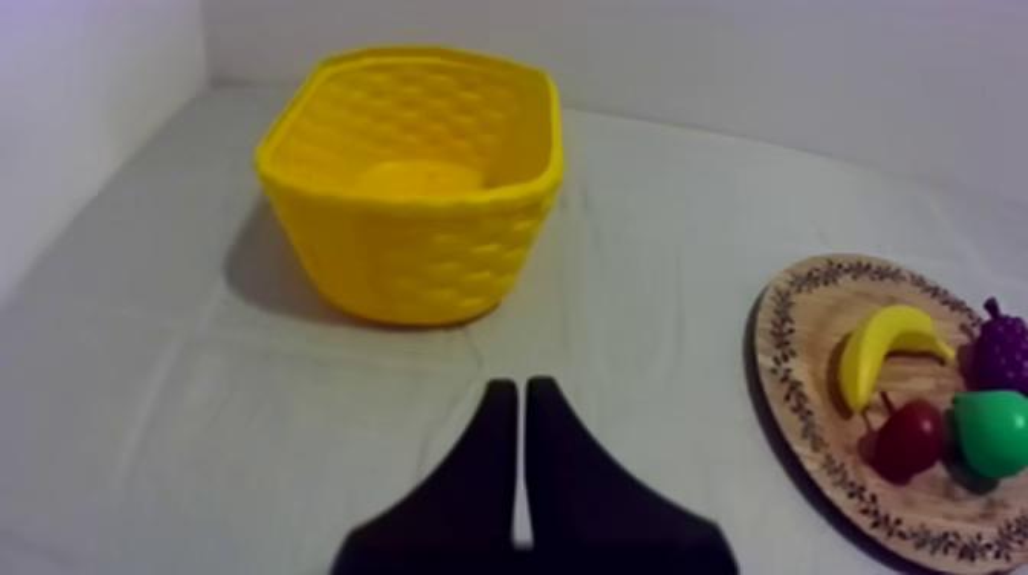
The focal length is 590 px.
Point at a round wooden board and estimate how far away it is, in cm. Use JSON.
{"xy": [955, 529], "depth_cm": 29.1}
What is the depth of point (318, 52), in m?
0.626
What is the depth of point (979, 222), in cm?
62.5
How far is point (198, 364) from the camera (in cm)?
34.7
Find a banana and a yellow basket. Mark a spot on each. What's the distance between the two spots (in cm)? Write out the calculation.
Banana: pixel (897, 331), depth ≈ 39.6 cm
Yellow basket: pixel (412, 152), depth ≈ 51.6 cm
Difference across the image ≈ 42.4 cm
Depth difference = 51.6 - 39.6 = 12.0 cm
Straight-line distance = sqrt(difference across the image^2 + depth difference^2) = sqrt(42.4^2 + 12.0^2) = 44.1 cm
